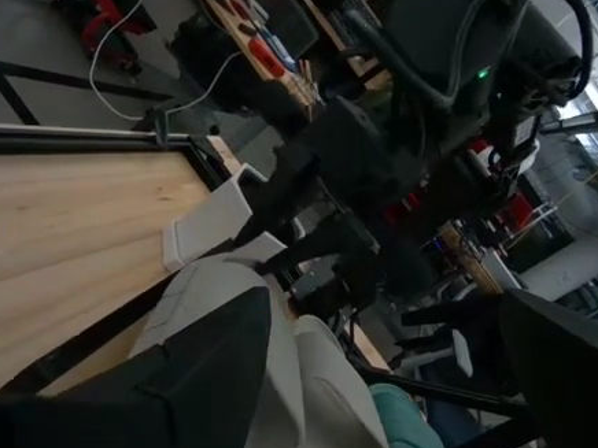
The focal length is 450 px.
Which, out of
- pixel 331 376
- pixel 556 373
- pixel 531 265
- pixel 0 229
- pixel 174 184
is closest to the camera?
pixel 556 373

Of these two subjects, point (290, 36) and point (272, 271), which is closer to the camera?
point (272, 271)

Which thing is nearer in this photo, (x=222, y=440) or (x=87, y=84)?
(x=222, y=440)

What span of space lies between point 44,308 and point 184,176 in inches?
14.98

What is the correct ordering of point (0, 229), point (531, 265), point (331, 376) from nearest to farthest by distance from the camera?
1. point (331, 376)
2. point (0, 229)
3. point (531, 265)

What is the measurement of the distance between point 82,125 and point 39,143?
1.94m

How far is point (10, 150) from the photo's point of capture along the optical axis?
0.51 metres

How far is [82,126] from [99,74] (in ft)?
1.85

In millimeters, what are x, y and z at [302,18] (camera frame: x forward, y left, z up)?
(2860, -29, 1307)

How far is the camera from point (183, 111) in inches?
113.80

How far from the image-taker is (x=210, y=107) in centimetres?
285.0

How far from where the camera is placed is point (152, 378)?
0.07m

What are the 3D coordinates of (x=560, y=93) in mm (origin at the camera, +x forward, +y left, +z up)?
(290, -180, 90)

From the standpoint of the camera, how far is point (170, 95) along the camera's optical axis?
319.1cm

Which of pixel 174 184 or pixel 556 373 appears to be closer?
pixel 556 373

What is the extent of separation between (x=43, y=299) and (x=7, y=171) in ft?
0.50

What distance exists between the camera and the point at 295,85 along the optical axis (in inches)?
91.58

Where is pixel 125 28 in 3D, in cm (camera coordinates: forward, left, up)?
(270.2, 99.4, 113.3)

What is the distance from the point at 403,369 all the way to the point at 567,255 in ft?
11.17

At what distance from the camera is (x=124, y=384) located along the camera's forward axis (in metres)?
0.06

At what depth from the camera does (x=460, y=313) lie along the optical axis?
2.29 m

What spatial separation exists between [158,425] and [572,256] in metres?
5.50

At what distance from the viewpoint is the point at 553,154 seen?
4.66 metres
